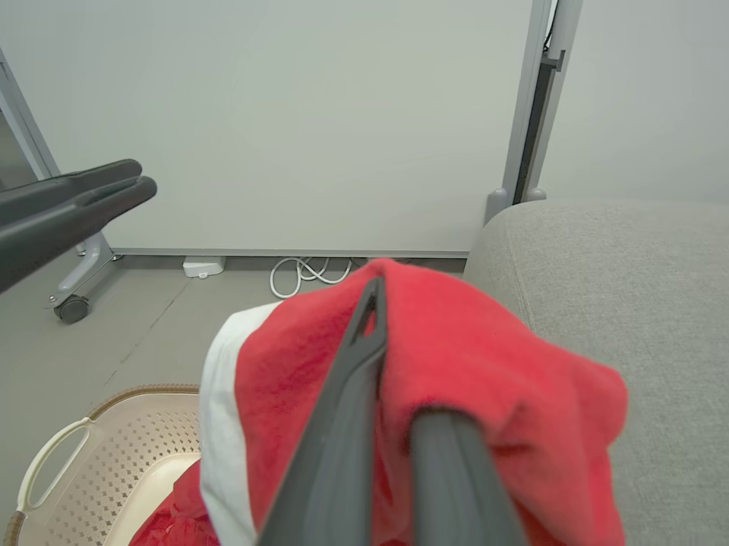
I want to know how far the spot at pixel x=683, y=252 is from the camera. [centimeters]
About 34.0 cm
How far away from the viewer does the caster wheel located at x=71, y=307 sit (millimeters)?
About 849 mm
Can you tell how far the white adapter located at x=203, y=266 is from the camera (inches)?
About 37.9 in
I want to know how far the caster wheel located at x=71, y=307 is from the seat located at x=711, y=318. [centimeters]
About 108.8 cm
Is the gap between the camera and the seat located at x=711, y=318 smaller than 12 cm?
Nope
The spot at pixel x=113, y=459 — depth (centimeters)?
About 51.5 cm
